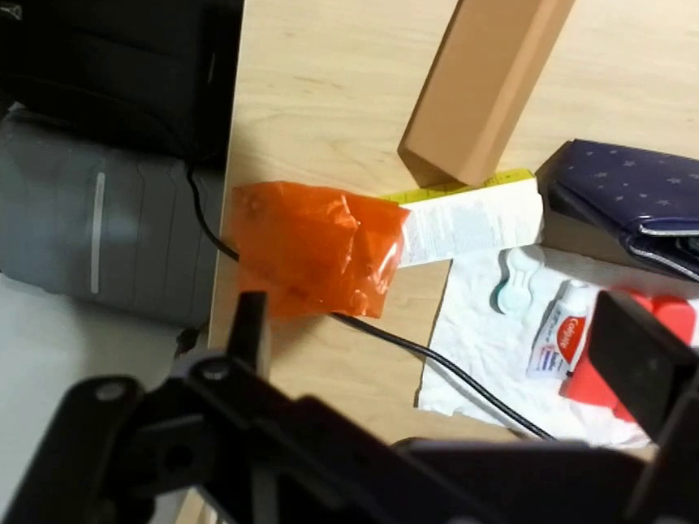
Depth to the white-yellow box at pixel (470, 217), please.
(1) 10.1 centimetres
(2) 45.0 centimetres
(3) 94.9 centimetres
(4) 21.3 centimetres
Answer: (2)
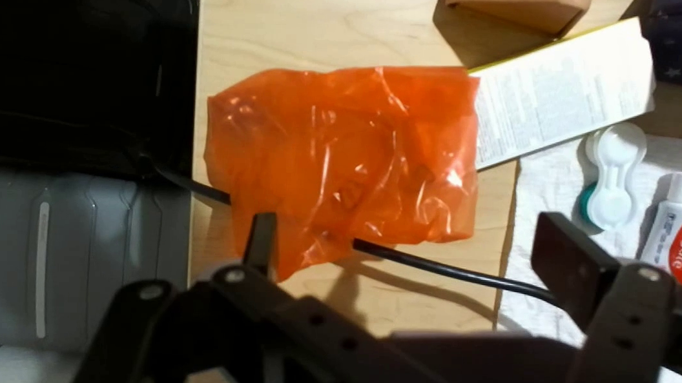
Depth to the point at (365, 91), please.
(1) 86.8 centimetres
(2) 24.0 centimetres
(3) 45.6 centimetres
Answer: (2)
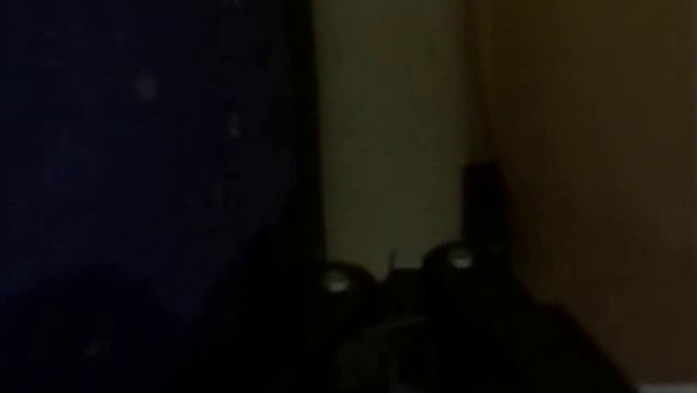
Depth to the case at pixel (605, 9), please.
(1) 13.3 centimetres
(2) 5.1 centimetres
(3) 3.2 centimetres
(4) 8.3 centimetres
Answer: (1)
